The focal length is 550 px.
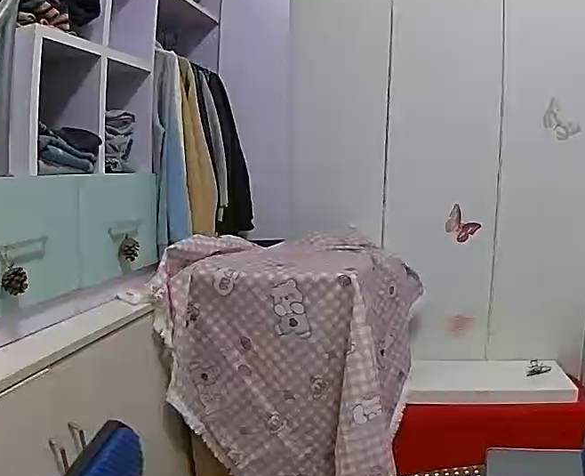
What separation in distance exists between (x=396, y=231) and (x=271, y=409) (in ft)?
2.883

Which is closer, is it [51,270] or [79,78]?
[51,270]

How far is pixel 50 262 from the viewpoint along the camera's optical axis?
0.996 metres

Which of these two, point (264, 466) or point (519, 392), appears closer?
point (264, 466)

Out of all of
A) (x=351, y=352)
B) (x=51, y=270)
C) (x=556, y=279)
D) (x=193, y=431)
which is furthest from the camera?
(x=556, y=279)

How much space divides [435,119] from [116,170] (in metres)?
1.084

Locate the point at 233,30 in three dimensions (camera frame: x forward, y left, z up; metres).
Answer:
(1.837, 0.221, 0.728)

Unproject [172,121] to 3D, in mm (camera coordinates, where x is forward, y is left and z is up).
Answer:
(1434, 327, 312)

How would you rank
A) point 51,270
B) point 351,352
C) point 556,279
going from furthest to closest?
point 556,279 → point 351,352 → point 51,270

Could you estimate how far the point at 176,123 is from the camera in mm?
1437

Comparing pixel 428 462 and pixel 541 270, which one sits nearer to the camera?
pixel 428 462

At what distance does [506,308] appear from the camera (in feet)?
6.023

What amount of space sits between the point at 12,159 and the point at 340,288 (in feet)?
2.421

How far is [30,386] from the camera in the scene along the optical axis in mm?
786

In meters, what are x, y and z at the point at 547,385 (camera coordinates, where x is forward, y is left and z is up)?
(1.581, -0.810, -0.472)

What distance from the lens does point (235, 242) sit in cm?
154.8

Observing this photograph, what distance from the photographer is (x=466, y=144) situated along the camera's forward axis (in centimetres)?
181.0

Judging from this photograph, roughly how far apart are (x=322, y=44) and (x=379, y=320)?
39.85 inches

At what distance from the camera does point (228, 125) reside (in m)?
1.720

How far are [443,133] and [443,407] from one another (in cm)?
91.5

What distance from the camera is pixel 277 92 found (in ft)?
6.069

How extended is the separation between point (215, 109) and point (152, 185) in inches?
15.30

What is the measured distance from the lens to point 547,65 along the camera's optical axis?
1.716 meters
